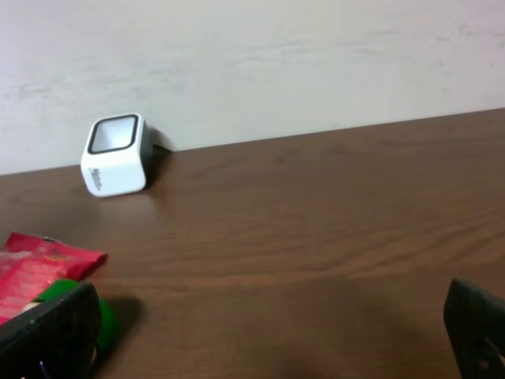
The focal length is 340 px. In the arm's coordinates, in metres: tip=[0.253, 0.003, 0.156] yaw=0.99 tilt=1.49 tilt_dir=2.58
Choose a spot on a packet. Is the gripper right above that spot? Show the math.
Packet: pixel (36, 259)
Where the gripper would land: below the image
Offset right in the image ≈ -0.260 m
Offset up in the image ≈ 0.196 m
Image right, in the arm's axes = (cos(yaw), sin(yaw)) = (cos(0.99), sin(0.99)) = (0.549, 0.836)
Image up, in the arm's axes = (-sin(yaw), cos(yaw)) = (-0.836, 0.549)
Move = offset right · image right + offset up · image up = -0.260 · (0.549, 0.836) + 0.196 · (-0.836, 0.549) = (-0.307, -0.110) m
New position = tip + move = (0.253, 0.003) + (-0.307, -0.110) = (-0.054, -0.107) m
Distance to move = √((-0.307)² + (-0.110)²) = 0.326 m
Lined up (within 0.02 m)? 0.326 ≥ 0.02, so no
